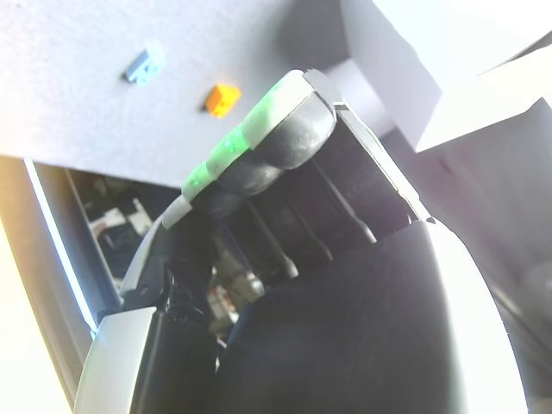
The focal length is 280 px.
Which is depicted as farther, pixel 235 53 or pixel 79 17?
pixel 235 53

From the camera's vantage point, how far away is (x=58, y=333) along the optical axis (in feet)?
1.36

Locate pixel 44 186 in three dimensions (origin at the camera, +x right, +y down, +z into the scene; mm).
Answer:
(-464, -62, 517)

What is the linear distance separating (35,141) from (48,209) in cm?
30.8

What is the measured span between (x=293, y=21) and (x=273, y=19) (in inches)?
0.99

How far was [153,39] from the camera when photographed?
240mm

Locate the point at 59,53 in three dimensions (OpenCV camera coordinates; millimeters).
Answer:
(-180, -127, 211)

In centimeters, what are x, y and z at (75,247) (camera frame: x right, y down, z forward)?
(-40.0, 4.9, 51.3)

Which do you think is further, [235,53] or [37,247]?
[37,247]

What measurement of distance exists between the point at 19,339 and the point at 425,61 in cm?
57.3

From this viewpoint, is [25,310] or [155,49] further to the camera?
[25,310]

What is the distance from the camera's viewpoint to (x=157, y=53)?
0.826 ft

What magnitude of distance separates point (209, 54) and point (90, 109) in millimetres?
126

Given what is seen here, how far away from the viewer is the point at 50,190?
20.65 inches

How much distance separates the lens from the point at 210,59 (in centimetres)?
28.7

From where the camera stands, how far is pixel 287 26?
0.974 feet

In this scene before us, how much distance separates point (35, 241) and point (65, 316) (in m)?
0.14

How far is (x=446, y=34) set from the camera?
0.668 feet

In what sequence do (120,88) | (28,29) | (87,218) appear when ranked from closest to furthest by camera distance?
1. (28,29)
2. (120,88)
3. (87,218)

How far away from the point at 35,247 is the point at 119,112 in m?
0.33

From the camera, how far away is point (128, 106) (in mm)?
289

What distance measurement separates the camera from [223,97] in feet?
1.07

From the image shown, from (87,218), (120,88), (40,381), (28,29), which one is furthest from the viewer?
(87,218)
